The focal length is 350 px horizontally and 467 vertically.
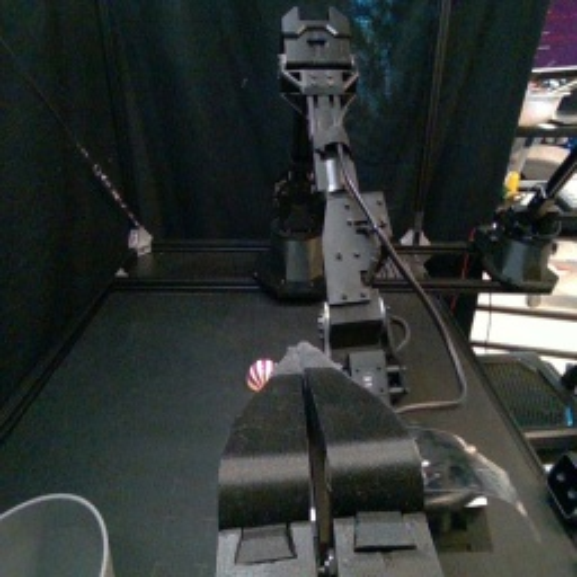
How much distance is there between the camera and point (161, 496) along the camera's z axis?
47.0 cm

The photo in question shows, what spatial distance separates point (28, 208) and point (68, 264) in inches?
5.22

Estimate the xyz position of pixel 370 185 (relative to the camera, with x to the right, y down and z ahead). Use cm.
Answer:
(24.5, -22.9, 105.0)

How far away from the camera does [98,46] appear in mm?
880

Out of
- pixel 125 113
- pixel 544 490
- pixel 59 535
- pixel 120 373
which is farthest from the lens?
pixel 125 113

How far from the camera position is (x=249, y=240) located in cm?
106.9

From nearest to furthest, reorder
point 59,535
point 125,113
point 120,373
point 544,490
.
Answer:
point 59,535 < point 544,490 < point 120,373 < point 125,113

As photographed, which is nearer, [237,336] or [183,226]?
[237,336]

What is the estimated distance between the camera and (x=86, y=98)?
835 millimetres

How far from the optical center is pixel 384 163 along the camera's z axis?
102.8 cm

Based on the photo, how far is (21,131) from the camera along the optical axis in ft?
2.116

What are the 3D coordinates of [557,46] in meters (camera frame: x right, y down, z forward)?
(0.982, -0.661, 1.276)

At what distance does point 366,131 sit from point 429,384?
60.2 cm

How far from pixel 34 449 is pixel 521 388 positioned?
1.022 meters

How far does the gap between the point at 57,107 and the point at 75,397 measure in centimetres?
46.1

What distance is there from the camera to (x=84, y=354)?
712mm

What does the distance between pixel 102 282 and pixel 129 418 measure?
0.415m

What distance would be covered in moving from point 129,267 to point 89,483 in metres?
0.600

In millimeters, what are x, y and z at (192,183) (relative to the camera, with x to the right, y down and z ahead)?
(-289, -237, 1063)

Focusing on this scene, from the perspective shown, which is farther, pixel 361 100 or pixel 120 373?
pixel 361 100

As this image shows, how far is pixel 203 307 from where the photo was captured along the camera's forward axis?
0.828 m

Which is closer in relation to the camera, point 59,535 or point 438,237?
point 59,535

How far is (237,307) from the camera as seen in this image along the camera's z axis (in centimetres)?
82.0
